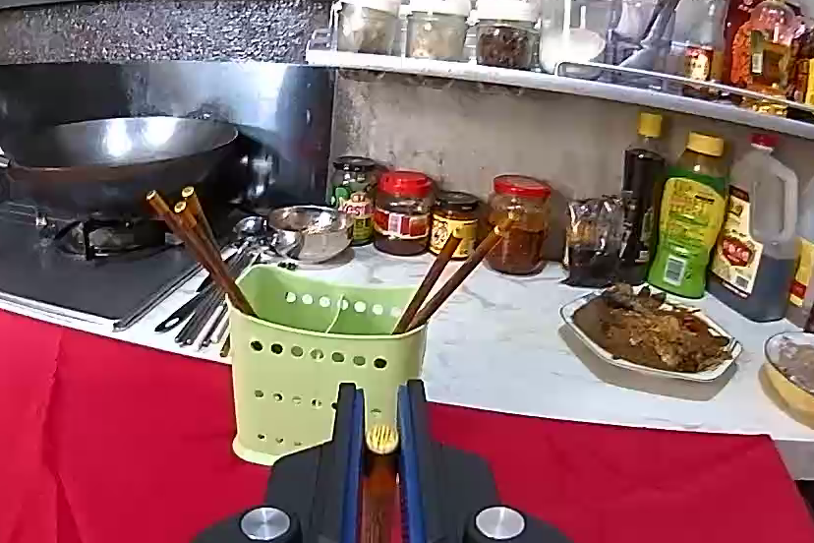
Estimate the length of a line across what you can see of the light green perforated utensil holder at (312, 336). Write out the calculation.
True size ≈ 13.5 cm
Opposite edges: (232, 364), (421, 364)
Size in the image = 421 − 232 = 189 px
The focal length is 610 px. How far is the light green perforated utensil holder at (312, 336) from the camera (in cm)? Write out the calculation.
Depth = focal length × true size ÷ size in the image = 610 × 13.5 ÷ 189 = 43.6 cm
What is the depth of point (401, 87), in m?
0.888
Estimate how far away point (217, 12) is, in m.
0.901
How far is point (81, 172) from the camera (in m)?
0.644
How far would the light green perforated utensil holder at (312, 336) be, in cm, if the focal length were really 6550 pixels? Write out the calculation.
Depth = focal length × true size ÷ size in the image = 6550 × 13.5 ÷ 189 = 467.9 cm
